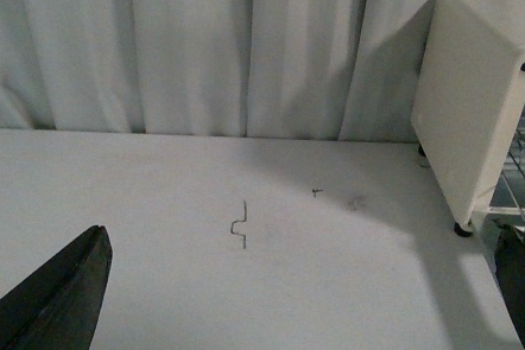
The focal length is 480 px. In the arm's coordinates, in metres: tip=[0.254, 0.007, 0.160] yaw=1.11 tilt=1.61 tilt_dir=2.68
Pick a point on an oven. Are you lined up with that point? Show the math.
Oven: at (500, 112)
Going straight down, the gripper lands: below the image
Error right in the image ≈ 0.190 m
Error up in the image ≈ 0.247 m
Image right, in the arm's axes = (cos(yaw), sin(yaw)) = (cos(1.11), sin(1.11)) = (0.445, 0.896)
Image up, in the arm's axes = (-sin(yaw), cos(yaw)) = (-0.896, 0.445)
Move = error right × image right + error up × image up = 0.190 × (0.445, 0.896) + 0.247 × (-0.896, 0.445) = (-0.137, 0.280) m
Target = tip + move = (0.254, 0.007) + (-0.137, 0.280) = (0.117, 0.287) m
Distance to move = √((-0.137)² + 0.280²) = 0.312 m
Lined up (within 0.02 m)? 0.312 ≥ 0.02, so no
